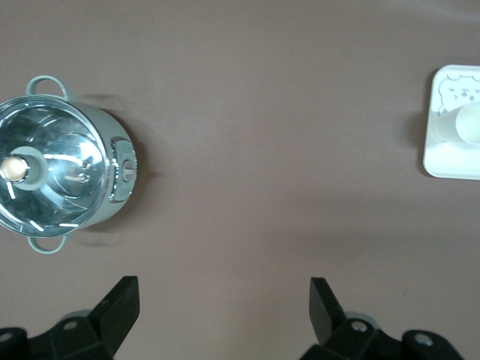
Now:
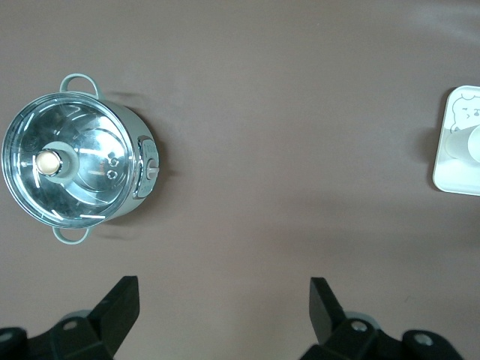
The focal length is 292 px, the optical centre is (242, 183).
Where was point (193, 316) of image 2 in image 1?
[184, 322]
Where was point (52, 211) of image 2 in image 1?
[25, 220]
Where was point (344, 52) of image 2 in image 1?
[322, 38]
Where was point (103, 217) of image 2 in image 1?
[78, 224]
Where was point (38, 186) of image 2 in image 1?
[13, 195]
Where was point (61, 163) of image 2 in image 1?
[27, 168]
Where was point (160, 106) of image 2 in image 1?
[136, 106]
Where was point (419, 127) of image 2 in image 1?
[406, 112]
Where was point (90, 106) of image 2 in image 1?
[59, 109]
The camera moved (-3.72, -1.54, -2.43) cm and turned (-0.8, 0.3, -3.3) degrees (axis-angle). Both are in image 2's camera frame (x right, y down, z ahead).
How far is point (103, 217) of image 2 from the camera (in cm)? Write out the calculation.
Match in image 1: (78, 224)
Lens distortion: small
Without the rotation = (78, 224) rotated by (0.8, -0.3, 3.3) degrees = (74, 210)
Parallax in x = 74 - 103 = -29 px
Pixels from centre = 74 - 242 = -168 px
Depth = (focal length · move right - pixels from centre · move ahead) / parallax = (292 · (-3.72) - (-168) · (-2.43)) / (-29) = (-1086.24 - 408.24) / (-29) = -1494.48 / (-29) = 51.5 cm
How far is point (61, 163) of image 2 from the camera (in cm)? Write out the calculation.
Match in image 1: (27, 168)
Lens distortion: small
Without the rotation = (27, 168) rotated by (0.8, -0.3, 3.3) degrees = (26, 151)
Parallax in x = 26 - 61 = -35 px
Pixels from centre = 26 - 242 = -216 px
Depth = (focal length · move right - pixels from centre · move ahead) / parallax = (292 · (-3.72) - (-216) · (-2.43)) / (-35) = (-1086.24 - 524.88) / (-35) = -1611.12 / (-35) = 46.0 cm
